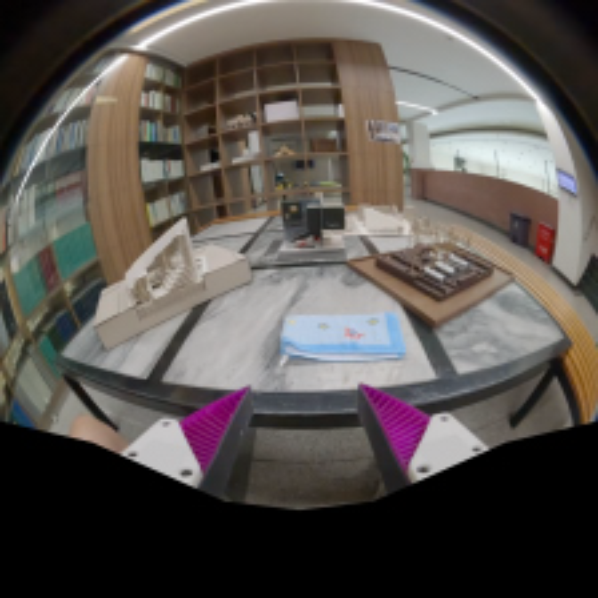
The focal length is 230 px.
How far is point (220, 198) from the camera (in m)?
3.562
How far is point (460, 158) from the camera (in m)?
4.370
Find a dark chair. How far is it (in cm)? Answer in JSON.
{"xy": [313, 214], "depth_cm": 91.2}
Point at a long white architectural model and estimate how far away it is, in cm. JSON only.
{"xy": [166, 276], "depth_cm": 65.6}
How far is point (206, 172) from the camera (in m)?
2.721
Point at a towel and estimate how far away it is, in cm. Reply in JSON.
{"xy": [345, 337], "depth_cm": 46.7}
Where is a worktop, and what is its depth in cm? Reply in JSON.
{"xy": [228, 335], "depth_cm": 53.3}
